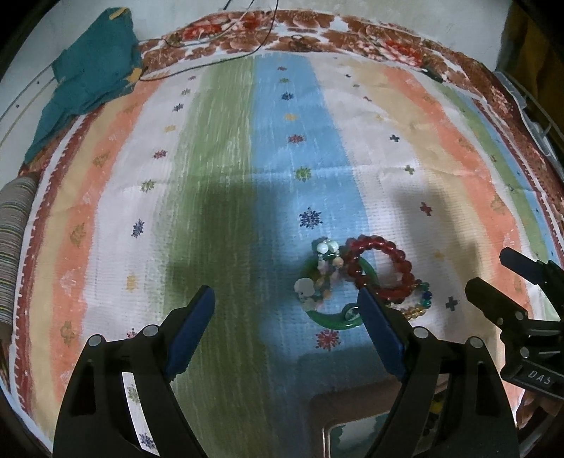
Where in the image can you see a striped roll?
[14,233]

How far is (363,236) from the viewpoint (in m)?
0.207

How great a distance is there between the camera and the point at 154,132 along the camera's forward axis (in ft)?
0.887

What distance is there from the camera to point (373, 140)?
265mm

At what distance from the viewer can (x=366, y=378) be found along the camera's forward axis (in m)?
0.153

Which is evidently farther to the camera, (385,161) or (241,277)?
(385,161)

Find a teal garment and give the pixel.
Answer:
(92, 70)

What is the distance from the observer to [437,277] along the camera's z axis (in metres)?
0.188

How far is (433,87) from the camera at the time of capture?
0.392 meters

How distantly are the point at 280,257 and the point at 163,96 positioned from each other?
0.397 meters

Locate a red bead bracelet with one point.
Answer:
[386,268]

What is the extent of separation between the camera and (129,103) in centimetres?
32.2

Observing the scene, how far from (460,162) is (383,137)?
0.502 feet

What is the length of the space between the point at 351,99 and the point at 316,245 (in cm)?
27.6

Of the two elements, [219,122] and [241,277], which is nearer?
[241,277]

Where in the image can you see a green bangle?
[330, 319]

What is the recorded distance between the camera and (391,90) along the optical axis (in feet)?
1.138

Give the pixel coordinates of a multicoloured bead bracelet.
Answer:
[421, 303]

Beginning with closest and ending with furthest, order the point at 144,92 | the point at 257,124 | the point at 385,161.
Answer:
1. the point at 385,161
2. the point at 257,124
3. the point at 144,92

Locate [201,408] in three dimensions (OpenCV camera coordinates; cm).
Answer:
(-7.3, 15.2, 12.9)

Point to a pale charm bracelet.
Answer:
(319, 278)

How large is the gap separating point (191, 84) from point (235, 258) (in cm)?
38.2

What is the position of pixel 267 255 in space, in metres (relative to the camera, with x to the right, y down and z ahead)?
(-0.018, 0.021, 0.201)
